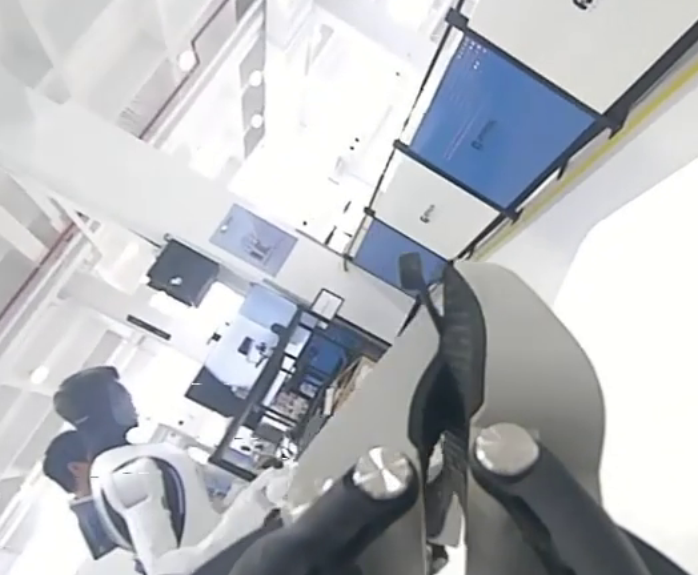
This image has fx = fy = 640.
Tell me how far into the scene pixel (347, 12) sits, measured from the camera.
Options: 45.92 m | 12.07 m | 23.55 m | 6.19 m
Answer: 6.19 m
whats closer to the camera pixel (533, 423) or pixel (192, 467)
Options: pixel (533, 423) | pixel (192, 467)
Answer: pixel (533, 423)
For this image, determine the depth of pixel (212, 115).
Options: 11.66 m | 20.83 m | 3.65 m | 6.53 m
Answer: 6.53 m
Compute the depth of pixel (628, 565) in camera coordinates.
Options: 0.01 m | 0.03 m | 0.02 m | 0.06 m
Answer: 0.06 m
